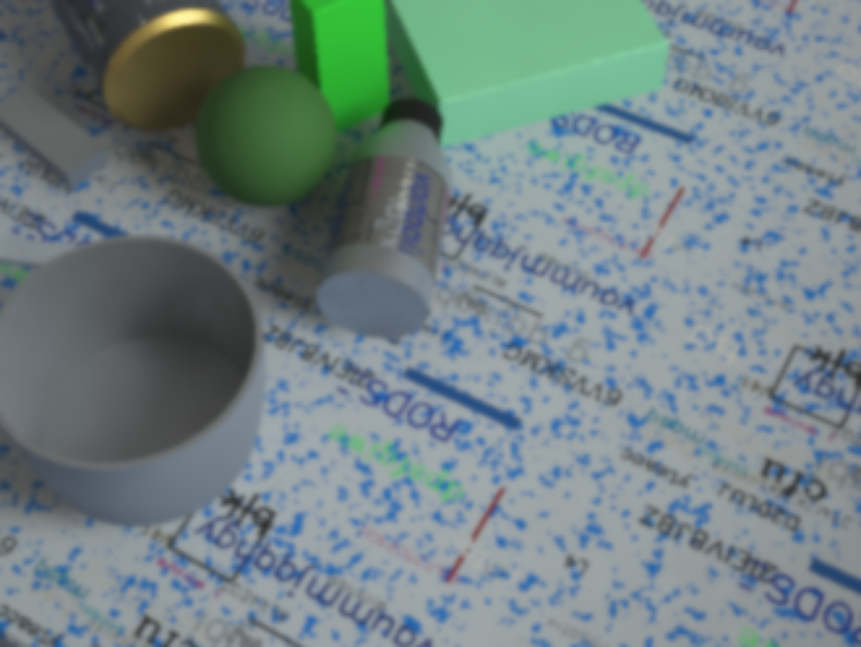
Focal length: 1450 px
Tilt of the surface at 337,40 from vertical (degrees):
0
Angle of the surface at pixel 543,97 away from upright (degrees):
0
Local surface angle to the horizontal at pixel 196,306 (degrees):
81
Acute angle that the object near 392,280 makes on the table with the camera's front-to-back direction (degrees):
10
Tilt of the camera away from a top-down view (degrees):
35
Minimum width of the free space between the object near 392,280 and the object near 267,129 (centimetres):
0.8
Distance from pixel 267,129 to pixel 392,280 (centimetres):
9.4
